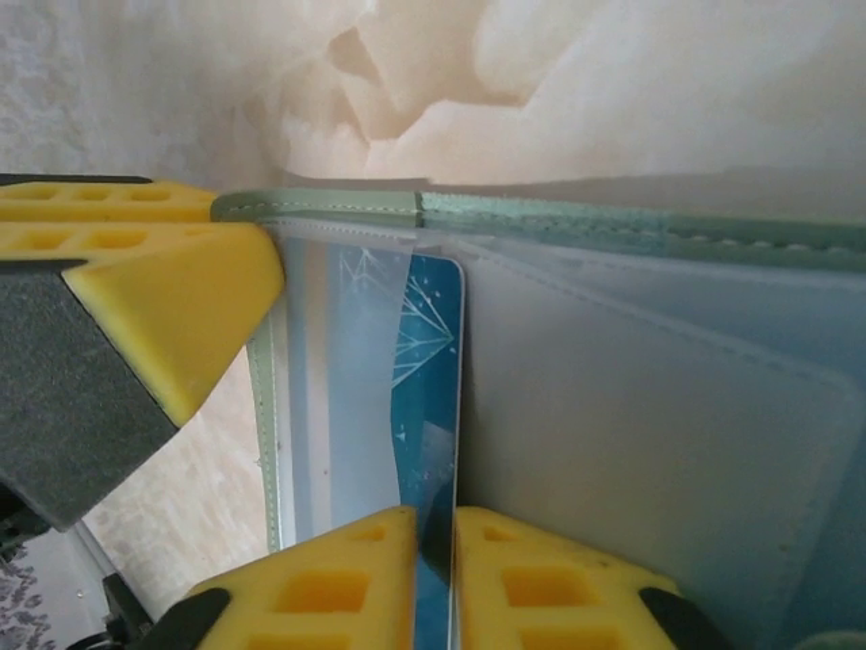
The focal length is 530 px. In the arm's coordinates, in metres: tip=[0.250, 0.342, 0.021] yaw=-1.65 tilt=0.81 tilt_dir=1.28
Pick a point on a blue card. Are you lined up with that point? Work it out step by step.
Blue card: pixel (430, 355)
Spot straight below the gripper: (440, 529)
Gap right in the image: about -0.005 m
Gap up in the image: about 0.031 m
Image right, in the arm's axes = (cos(yaw), sin(yaw)) = (cos(-1.65), sin(-1.65)) = (-0.079, -0.997)
Image up, in the arm's axes = (-sin(yaw), cos(yaw)) = (0.997, -0.079)
Move = gap right * image right + gap up * image up = -0.005 * (-0.079, -0.997) + 0.031 * (0.997, -0.079) = (0.031, 0.003) m
New position = tip + move = (0.250, 0.342) + (0.031, 0.003) = (0.281, 0.345) m
Length of the move = sqrt(0.031^2 + 0.003^2) = 0.031 m
Lined up (within 0.02 m)? 0.031 >= 0.02, so no
